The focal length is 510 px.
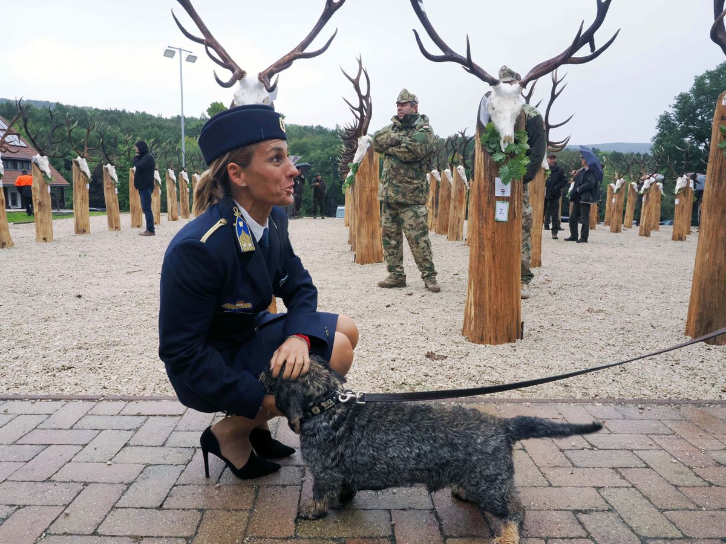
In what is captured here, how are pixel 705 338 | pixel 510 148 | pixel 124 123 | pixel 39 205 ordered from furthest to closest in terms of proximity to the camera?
1. pixel 124 123
2. pixel 39 205
3. pixel 510 148
4. pixel 705 338

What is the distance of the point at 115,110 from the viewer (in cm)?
5684

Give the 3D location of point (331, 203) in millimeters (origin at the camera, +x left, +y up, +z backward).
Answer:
(2274, 4916, -36656)

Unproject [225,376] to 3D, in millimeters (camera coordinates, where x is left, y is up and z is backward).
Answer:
(571, -438, -2135)

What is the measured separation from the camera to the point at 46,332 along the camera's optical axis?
5109 millimetres

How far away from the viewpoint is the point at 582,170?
1394 cm

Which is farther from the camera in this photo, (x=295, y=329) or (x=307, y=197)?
(x=307, y=197)

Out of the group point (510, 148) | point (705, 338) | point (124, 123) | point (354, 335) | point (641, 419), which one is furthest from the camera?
point (124, 123)

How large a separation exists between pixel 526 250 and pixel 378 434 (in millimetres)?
5429

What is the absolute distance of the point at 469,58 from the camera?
4320 millimetres

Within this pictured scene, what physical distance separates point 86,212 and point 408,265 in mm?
10115

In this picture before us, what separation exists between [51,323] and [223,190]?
413 centimetres

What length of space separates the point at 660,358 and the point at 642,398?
1107 millimetres

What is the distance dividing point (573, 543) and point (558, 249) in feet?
37.5

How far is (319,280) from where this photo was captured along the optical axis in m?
8.06

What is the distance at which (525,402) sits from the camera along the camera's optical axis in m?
3.36

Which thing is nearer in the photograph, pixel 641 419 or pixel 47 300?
pixel 641 419

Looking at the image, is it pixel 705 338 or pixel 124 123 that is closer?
pixel 705 338

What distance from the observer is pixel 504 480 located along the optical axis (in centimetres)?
201

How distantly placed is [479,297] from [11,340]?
4.42 meters

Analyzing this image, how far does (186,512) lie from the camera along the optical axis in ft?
7.37

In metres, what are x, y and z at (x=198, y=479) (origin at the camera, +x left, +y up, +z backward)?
(0.81, -1.02, -2.52)

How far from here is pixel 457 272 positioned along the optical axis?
8711 millimetres
